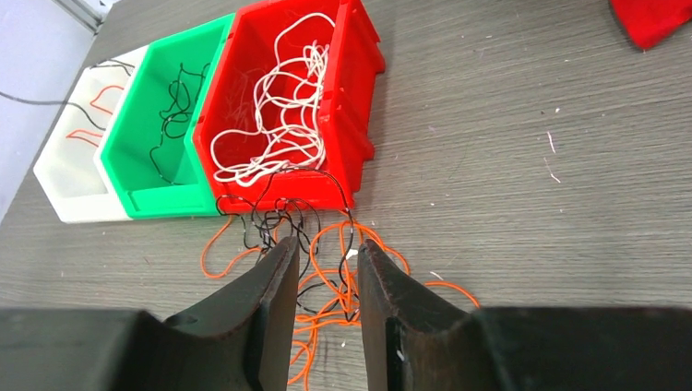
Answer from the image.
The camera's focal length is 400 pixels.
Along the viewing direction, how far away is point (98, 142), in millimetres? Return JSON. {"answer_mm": 462}
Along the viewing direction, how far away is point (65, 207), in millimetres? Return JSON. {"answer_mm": 421}
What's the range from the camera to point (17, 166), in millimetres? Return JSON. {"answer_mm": 674}
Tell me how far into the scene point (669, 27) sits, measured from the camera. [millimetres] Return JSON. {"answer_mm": 247}
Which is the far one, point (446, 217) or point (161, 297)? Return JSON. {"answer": "point (161, 297)"}
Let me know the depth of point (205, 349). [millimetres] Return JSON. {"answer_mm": 45}
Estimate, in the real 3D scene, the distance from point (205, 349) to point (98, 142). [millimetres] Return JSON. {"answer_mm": 507}
